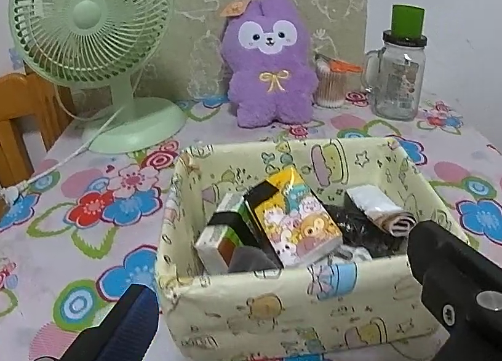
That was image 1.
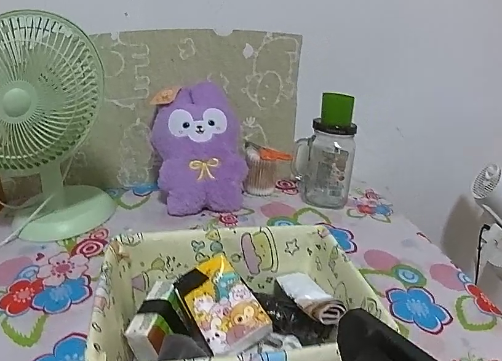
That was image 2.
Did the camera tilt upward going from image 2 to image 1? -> no
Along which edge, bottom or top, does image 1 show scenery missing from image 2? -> bottom
